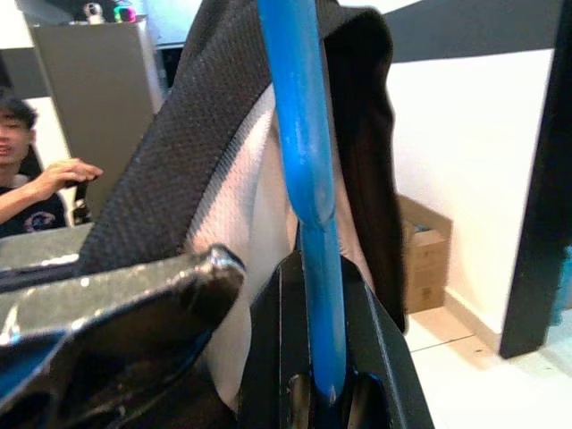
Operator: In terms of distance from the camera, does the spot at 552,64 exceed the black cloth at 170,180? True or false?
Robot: true
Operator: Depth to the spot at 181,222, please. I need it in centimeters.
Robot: That's 6.1 cm.
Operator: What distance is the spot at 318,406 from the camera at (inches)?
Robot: About 2.4 in.
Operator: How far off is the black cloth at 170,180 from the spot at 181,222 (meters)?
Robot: Approximately 0.008 m.
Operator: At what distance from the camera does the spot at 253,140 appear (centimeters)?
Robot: Estimated at 7.1 cm.
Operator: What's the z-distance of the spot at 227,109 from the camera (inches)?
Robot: It's about 2.7 in away.
